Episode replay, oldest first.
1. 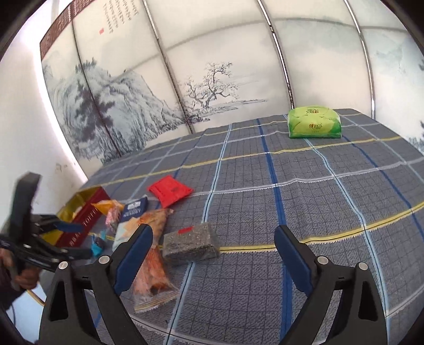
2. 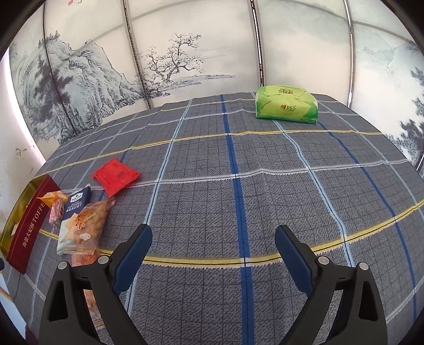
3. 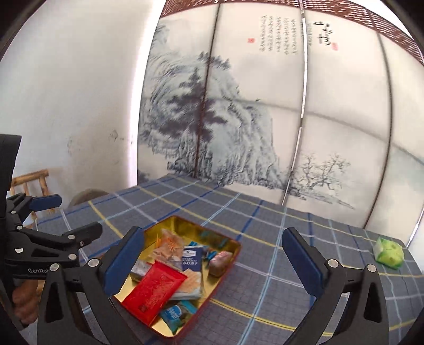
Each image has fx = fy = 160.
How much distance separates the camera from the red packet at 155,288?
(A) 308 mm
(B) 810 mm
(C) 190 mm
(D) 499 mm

C

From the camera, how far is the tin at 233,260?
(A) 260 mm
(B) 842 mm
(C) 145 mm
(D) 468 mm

A

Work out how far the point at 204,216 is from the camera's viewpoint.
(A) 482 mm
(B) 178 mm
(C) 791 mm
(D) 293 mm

A

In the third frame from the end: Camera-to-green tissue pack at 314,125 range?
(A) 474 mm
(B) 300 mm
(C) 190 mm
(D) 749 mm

B

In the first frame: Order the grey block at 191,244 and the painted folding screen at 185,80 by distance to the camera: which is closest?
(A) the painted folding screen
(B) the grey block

B

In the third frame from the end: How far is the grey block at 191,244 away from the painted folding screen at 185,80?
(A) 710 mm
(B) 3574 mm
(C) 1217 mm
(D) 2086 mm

A

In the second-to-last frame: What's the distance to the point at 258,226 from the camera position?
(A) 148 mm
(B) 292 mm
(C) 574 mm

A

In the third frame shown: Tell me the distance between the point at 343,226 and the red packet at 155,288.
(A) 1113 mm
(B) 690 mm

B

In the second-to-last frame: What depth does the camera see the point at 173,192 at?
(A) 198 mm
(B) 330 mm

A

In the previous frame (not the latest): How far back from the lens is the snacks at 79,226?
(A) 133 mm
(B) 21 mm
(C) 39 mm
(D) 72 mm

A

